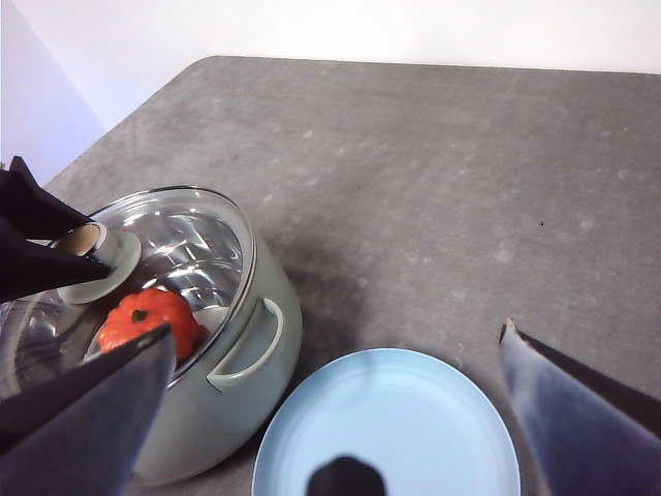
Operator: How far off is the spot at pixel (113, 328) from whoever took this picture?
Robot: 398 millimeters
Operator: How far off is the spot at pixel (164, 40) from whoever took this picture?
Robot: 1041 millimeters
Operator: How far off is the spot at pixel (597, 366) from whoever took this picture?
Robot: 379 millimeters
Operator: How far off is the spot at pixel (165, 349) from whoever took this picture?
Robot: 118 millimeters
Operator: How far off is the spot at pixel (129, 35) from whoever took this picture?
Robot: 1091 millimeters
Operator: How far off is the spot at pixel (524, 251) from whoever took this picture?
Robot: 467 millimeters
